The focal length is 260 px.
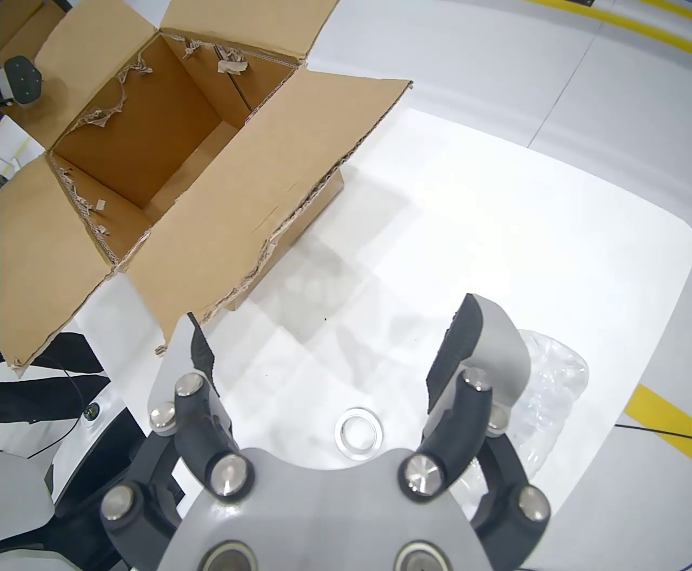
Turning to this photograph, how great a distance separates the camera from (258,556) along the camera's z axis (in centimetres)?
4.3

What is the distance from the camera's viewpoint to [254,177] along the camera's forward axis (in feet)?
0.631

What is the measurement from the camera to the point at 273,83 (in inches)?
10.44

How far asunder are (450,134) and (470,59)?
134.5 centimetres

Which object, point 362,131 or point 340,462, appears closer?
point 362,131

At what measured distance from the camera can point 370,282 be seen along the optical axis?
313mm

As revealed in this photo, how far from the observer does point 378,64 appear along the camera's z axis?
1.323 meters

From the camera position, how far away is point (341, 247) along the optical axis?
1.102 feet

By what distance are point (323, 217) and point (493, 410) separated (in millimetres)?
314

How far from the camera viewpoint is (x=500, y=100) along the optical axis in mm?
1081

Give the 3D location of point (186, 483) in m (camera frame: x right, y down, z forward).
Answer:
(-0.177, 0.228, 0.301)

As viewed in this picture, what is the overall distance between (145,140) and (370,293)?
43.6cm

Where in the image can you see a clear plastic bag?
[550, 390]

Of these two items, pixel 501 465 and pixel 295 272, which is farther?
pixel 295 272

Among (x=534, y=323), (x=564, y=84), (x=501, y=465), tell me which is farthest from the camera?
(x=564, y=84)

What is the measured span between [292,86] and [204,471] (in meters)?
0.264

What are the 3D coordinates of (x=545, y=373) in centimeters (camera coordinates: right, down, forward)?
(16.1, 6.7, 19.7)

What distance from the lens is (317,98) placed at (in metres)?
0.198
